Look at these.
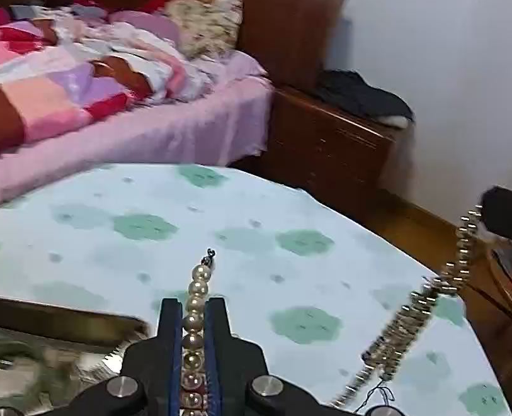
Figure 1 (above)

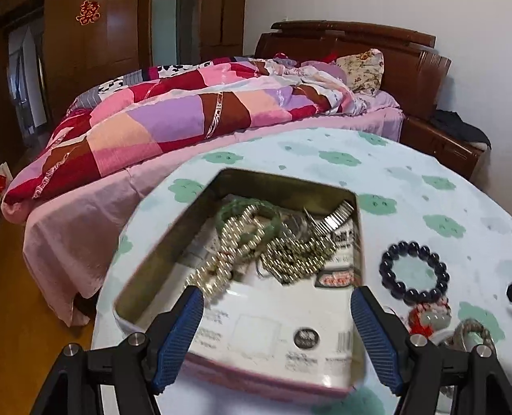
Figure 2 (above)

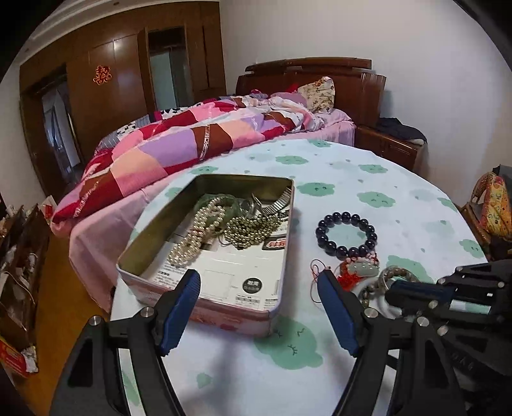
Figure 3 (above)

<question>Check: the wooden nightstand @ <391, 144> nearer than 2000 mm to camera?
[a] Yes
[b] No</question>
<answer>a</answer>
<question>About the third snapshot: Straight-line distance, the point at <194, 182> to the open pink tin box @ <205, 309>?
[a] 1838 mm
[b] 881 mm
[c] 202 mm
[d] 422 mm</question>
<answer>c</answer>
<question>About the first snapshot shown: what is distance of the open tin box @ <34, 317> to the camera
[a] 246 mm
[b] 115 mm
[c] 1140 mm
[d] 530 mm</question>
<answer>a</answer>
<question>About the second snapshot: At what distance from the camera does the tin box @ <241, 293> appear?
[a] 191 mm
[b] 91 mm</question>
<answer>a</answer>
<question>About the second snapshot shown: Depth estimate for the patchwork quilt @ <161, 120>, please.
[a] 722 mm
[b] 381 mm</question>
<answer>a</answer>
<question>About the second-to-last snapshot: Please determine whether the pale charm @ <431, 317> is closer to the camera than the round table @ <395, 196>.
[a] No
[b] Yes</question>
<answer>b</answer>
